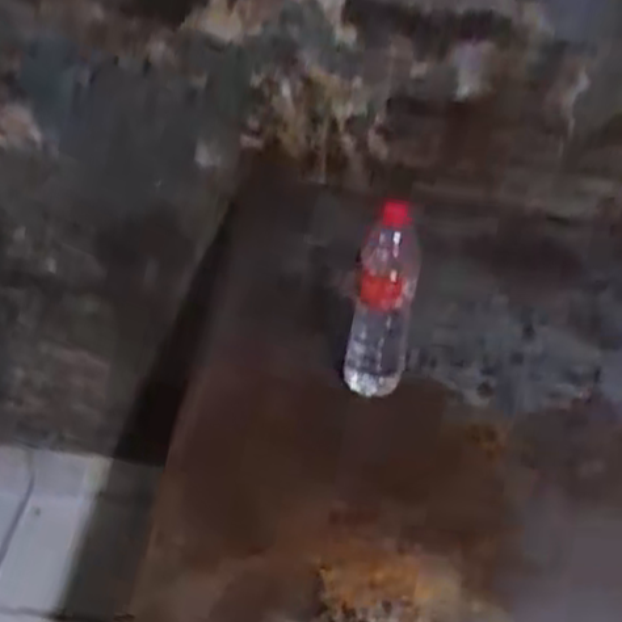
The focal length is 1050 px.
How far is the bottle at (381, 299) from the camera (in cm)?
114.5
